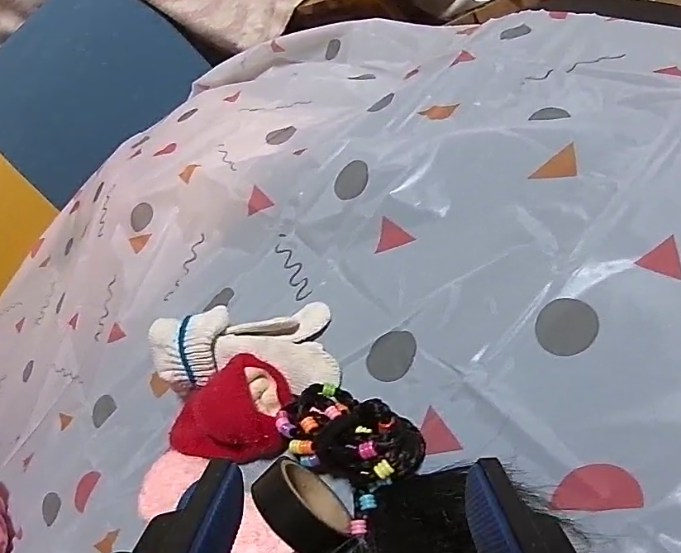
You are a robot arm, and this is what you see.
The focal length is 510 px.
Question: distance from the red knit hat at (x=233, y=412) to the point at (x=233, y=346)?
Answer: 1.8 inches

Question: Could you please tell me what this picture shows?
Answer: It shows a small pile of assorted items on a patterned plastic covering, seen from just behind a gripper's jaws.

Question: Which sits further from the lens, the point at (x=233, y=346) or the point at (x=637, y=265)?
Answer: the point at (x=233, y=346)

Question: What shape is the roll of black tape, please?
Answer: It is ring-shaped, with a round hole through the middle.

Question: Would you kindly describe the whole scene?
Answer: A shiny, pale plastic sheet printed with simple shapes and squiggles covers most of the view. Several soft items, some black hair-like strands with colorful beads and a roll of tape are gathered near the bottom, close to two dark gripper jaws. Blue and yellow surfaces can be seen off to the left.

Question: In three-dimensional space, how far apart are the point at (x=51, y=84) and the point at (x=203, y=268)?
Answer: 24.3 inches

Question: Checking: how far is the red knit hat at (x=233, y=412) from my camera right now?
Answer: 10.1 inches

